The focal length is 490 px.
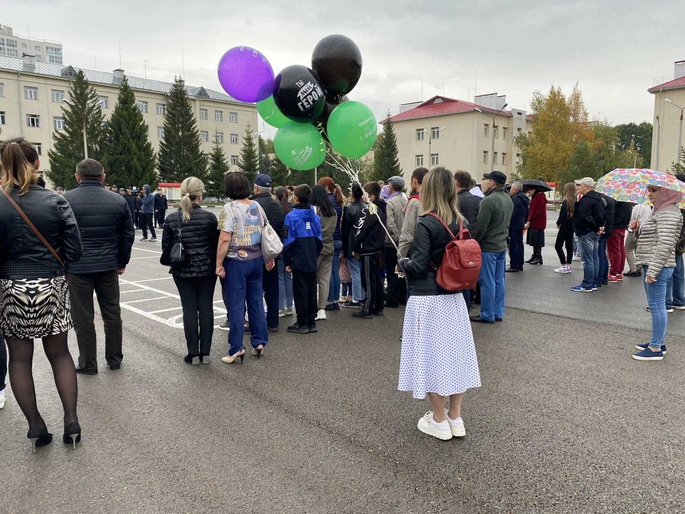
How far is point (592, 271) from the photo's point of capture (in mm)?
8992

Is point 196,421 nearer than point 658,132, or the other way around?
point 196,421

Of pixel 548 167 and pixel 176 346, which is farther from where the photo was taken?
pixel 548 167

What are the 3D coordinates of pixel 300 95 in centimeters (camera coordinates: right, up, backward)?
(-51, 195, -593)

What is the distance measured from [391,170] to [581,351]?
2050 inches

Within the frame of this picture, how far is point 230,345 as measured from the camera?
17.7ft

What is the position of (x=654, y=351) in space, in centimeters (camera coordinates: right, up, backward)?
(339, -103, -532)

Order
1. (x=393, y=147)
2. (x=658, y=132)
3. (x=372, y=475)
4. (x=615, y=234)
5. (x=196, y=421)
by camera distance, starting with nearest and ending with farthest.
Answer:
1. (x=372, y=475)
2. (x=196, y=421)
3. (x=615, y=234)
4. (x=658, y=132)
5. (x=393, y=147)

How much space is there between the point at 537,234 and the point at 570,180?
3237cm

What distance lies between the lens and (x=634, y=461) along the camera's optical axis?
3293 millimetres

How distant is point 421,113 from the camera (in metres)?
61.7

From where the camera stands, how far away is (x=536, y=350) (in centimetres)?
569

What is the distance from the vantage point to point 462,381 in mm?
3592

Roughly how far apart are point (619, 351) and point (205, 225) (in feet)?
15.9

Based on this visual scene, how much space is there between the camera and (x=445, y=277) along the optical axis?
3516 millimetres

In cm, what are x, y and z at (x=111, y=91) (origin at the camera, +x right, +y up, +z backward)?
(-2910, 2079, -6169)

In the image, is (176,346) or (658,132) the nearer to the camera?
(176,346)

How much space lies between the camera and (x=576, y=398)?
432 cm

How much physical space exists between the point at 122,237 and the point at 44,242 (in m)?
1.57

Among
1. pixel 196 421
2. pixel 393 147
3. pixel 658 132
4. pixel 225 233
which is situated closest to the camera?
pixel 196 421

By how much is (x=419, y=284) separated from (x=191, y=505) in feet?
6.78

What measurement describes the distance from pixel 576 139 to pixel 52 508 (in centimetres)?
5403

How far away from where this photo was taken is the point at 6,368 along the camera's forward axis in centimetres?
421
